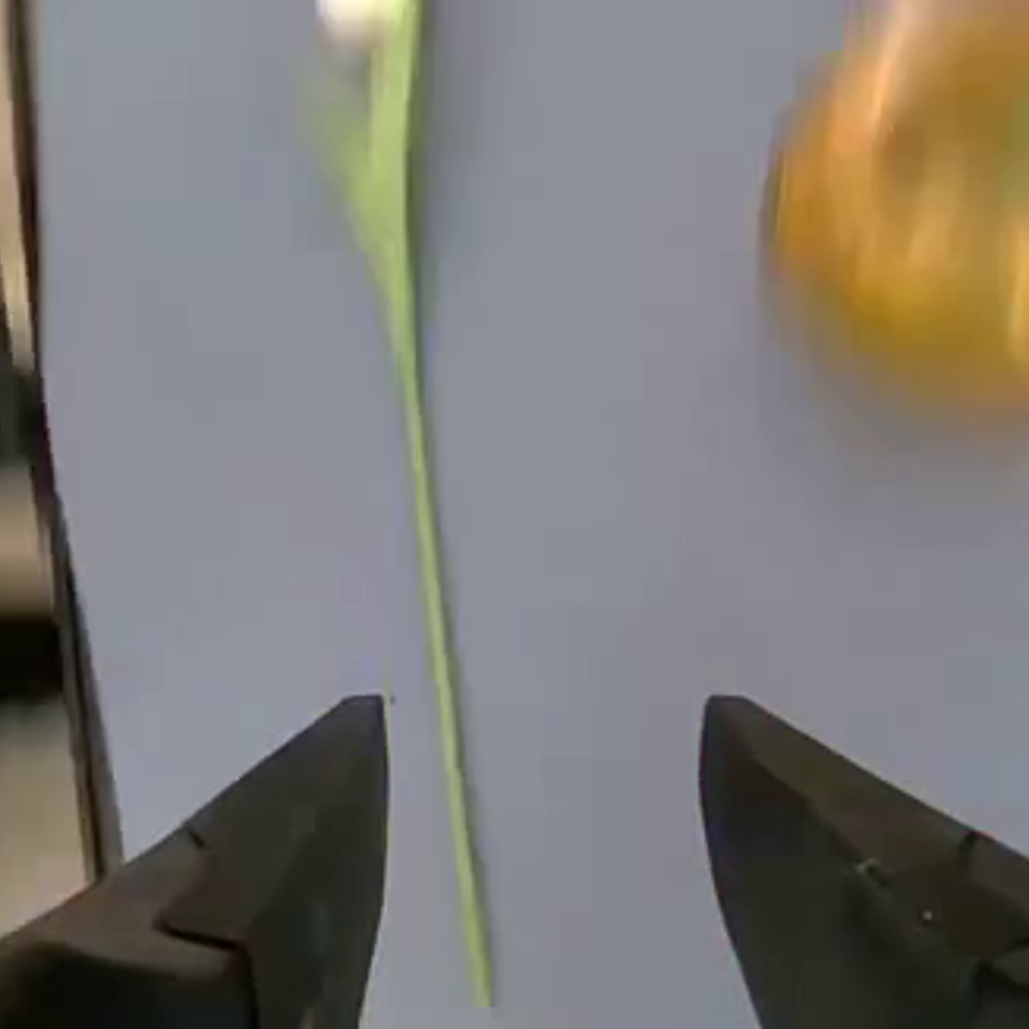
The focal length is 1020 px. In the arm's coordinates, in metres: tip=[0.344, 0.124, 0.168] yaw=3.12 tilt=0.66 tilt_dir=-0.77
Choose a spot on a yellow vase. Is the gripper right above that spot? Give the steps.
Yellow vase: pixel (1002, 190)
Going straight down, the gripper lands at: (825, 687)
Error right in the image ≈ 0.044 m
Error up in the image ≈ 0.076 m
Image right, in the arm's axes = (cos(yaw), sin(yaw)) = (cos(3.12), sin(3.12)) = (-1.000, 0.022)
Image up, in the arm's axes = (-sin(yaw), cos(yaw)) = (-0.022, -1.000)
Move = error right · image right + error up · image up = 0.044 · (-1.000, 0.022) + 0.076 · (-0.022, -1.000) = (-0.046, -0.075) m
Target = tip + move = (0.344, 0.124) + (-0.046, -0.075) = (0.298, 0.049) m
Distance to move = √((-0.046)² + (-0.075)²) = 0.088 m
Lined up (within 0.02 m)? 0.088 ≥ 0.02, so no
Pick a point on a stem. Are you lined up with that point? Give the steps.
Stem: pixel (426, 567)
Going straight down, the gripper lands at: (825, 687)
Error right in the image ≈ -0.112 m
Error up in the image ≈ 0.034 m
Image right, in the arm's axes = (cos(yaw), sin(yaw)) = (cos(3.12), sin(3.12)) = (-1.000, 0.022)
Image up, in the arm's axes = (-sin(yaw), cos(yaw)) = (-0.022, -1.000)
Move = error right · image right + error up · image up = -0.112 · (-1.000, 0.022) + 0.034 · (-0.022, -1.000) = (0.111, -0.036) m
Target = tip + move = (0.344, 0.124) + (0.111, -0.036) = (0.455, 0.088) m
Distance to move = √(0.111² + (-0.036)²) = 0.117 m
Lined up (within 0.02 m)? 0.117 ≥ 0.02, so no
